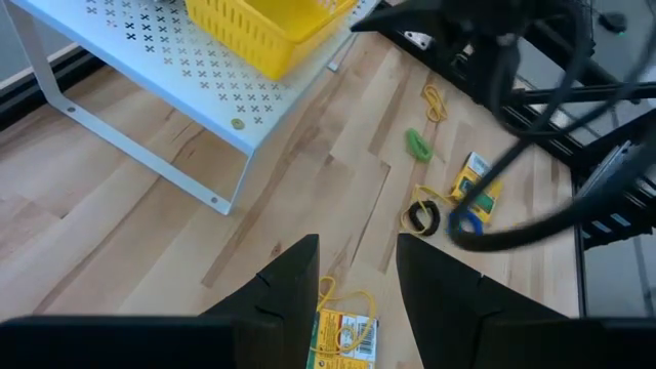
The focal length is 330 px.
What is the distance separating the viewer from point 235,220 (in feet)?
1.16

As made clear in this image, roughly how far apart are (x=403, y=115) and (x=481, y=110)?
0.676 feet

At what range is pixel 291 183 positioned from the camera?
15.89 inches

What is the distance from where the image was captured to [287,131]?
0.44 m

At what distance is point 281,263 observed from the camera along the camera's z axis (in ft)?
0.27

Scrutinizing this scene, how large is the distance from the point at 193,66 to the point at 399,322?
0.33m

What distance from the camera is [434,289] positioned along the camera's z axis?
79 millimetres

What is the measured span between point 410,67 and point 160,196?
19.27 inches

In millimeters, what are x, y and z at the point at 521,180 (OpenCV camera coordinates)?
(342, -12, 593)

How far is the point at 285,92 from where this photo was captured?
0.28 metres

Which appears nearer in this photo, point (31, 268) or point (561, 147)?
point (31, 268)

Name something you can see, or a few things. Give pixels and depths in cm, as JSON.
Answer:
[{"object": "white perforated stand", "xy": [154, 71], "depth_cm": 23.9}]

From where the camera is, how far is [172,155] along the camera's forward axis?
0.36 metres

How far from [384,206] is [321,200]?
9.1 cm

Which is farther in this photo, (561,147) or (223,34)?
(561,147)

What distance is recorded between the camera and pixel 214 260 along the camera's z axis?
1.076 feet

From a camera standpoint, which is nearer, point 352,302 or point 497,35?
point 497,35

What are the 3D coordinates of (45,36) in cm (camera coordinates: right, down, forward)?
(-28.7, -15.2, 33.1)
